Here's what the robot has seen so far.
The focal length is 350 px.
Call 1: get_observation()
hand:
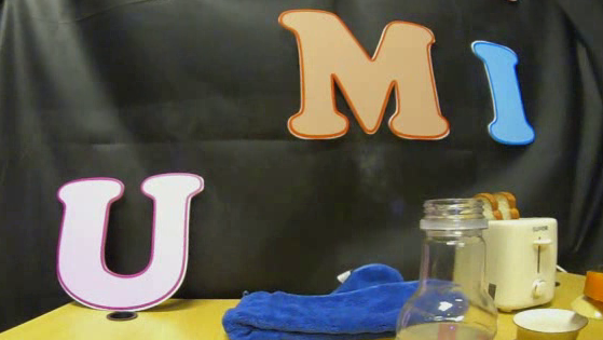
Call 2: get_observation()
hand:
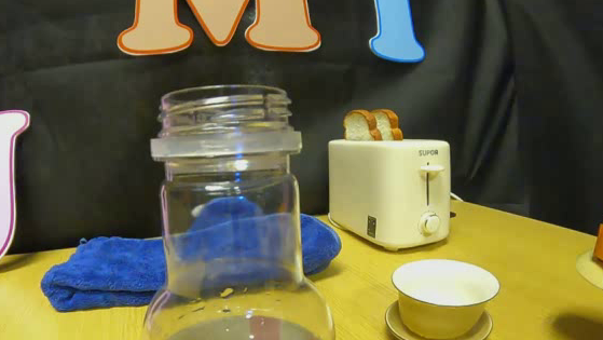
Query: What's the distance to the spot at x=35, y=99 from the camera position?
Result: 18.8 in.
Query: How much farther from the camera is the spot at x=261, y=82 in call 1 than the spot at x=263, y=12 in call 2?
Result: 4.6 in.
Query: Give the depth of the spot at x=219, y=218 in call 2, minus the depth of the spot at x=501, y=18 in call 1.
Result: -30.5 in.
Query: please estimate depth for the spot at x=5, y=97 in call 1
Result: 23.6 in.
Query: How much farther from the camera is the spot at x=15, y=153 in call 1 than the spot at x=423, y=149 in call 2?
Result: 3.8 in.
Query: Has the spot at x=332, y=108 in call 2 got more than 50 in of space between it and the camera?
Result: Nope.
